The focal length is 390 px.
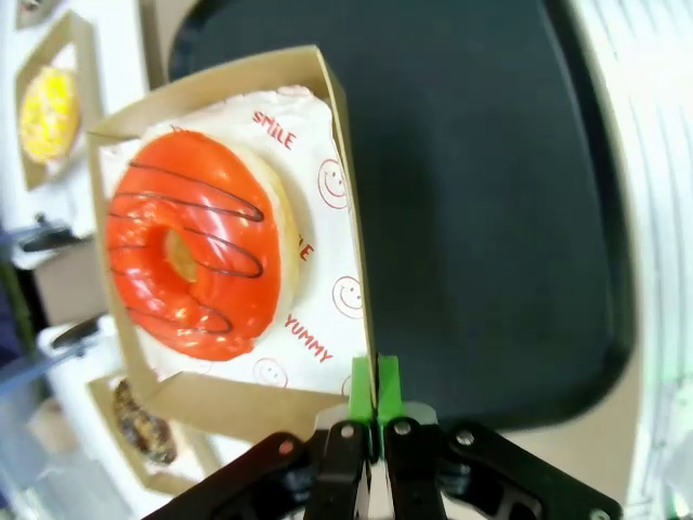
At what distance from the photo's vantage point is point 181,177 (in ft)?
0.40

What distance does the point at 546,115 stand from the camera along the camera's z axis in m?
0.20

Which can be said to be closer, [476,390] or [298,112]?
[298,112]

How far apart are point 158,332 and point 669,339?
1.527 feet

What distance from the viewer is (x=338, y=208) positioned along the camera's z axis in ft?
0.45

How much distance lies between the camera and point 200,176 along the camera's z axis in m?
0.12

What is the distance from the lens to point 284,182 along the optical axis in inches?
5.42

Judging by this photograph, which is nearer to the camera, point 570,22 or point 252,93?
point 252,93

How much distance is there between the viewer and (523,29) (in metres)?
0.19

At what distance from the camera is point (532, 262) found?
0.22 m

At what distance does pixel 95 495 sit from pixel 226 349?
1.560ft

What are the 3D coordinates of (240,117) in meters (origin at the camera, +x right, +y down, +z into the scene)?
(-0.039, -0.055, 0.135)

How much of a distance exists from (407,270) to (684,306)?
1.099ft

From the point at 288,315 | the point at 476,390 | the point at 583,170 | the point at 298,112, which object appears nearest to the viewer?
the point at 298,112

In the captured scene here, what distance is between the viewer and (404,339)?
0.25 meters

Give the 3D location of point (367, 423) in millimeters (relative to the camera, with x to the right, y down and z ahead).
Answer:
(6, 46, 108)

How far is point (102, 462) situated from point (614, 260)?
0.60 meters
